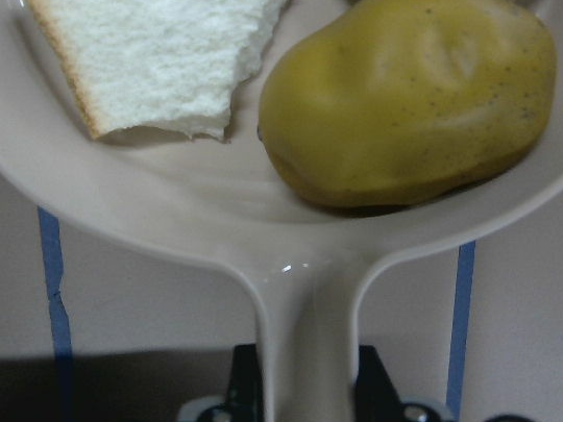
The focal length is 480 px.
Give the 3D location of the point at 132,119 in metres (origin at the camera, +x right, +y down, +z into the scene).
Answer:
(-0.060, -0.037, 0.195)

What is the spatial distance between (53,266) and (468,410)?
27.1 cm

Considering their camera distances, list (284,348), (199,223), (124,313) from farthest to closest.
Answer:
(124,313) → (199,223) → (284,348)

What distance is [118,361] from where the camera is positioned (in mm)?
284

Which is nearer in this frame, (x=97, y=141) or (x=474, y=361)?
(x=97, y=141)

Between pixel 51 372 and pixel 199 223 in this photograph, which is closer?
pixel 199 223

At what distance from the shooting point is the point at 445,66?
0.151 metres

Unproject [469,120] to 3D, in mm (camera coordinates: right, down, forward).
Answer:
(59, -29, 153)

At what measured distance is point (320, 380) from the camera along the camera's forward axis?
14.0 cm

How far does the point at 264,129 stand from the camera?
187 millimetres

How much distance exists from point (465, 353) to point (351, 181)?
19.6 cm

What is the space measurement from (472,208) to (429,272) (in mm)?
138

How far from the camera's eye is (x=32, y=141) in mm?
167

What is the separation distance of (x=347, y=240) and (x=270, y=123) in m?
0.052

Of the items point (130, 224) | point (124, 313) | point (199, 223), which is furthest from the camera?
point (124, 313)

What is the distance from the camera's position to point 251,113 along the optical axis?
20.9cm

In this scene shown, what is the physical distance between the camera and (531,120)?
16.2 cm

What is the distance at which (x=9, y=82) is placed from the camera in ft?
0.569

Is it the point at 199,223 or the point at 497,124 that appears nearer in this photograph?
the point at 497,124

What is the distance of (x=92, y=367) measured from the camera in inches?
11.15

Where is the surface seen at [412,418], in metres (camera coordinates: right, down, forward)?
(0.030, 0.048, 0.113)

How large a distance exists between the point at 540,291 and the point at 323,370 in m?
0.221

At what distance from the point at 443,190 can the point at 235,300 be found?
15.1cm
